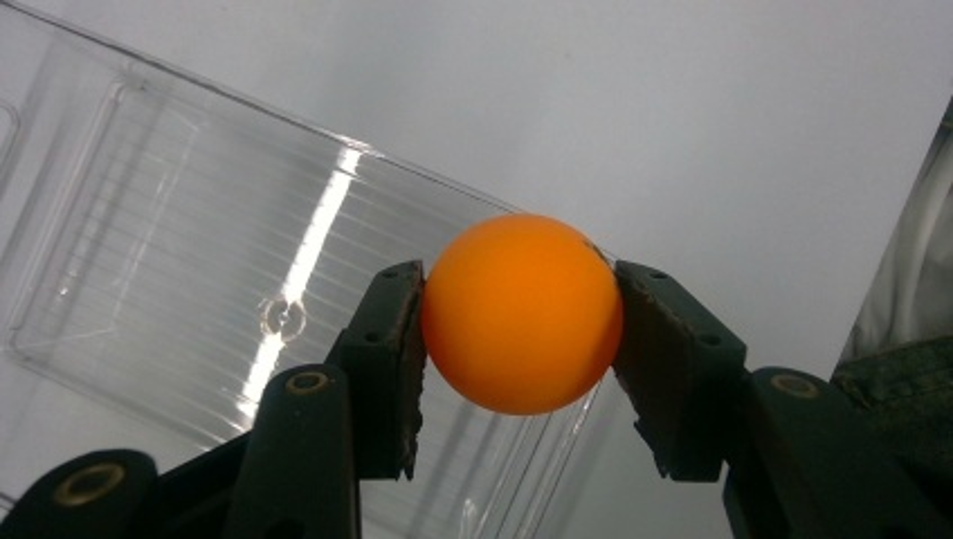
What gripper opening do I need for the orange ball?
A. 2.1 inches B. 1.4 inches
B
